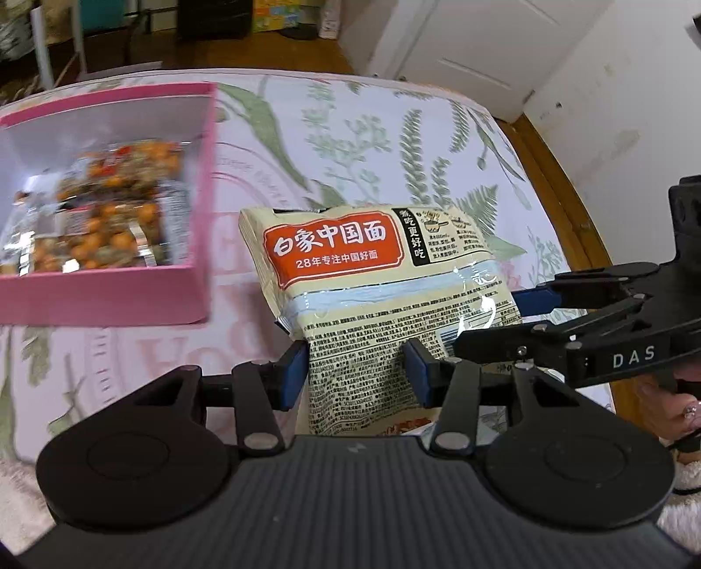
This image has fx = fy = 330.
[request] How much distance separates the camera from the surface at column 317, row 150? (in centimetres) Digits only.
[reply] 41.0
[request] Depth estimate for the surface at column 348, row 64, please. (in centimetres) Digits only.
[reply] 138.6
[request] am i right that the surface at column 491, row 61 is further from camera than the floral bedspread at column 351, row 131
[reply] yes
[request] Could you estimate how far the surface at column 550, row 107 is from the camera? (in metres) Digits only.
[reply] 1.426
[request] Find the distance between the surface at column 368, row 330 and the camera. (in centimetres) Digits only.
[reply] 14.6
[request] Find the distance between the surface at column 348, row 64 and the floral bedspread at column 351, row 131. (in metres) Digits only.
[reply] 1.245
